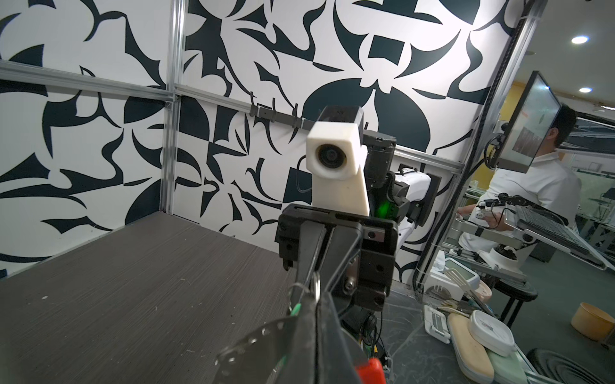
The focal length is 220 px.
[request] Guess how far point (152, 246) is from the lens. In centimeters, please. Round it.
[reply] Around 66 cm.
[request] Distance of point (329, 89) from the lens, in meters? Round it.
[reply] Approximately 0.70 m.
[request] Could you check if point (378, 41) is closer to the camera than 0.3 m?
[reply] No.
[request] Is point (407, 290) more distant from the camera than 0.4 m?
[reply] Yes.
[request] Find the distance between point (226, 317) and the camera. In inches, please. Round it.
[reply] About 20 in.
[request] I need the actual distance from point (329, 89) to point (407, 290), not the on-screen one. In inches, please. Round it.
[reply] Estimated: 28 in.
